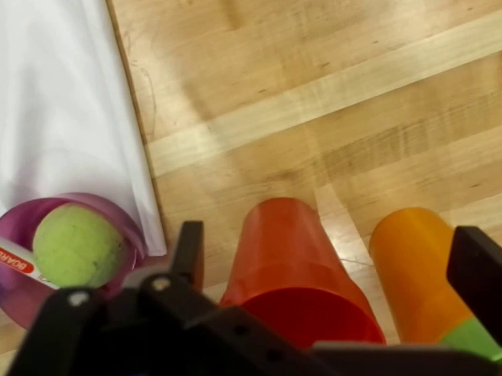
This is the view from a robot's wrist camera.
Making a two-panel strip of the yellow-green ball and the red tumbler arranged as they are in the photo, which panel goes on the left, the yellow-green ball or the red tumbler? Return JSON.

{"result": "the yellow-green ball"}

To crop the yellow-green ball out of this picture while leaving the red tumbler in, which edge, left or right, should the crop come from? Return JSON.

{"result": "left"}

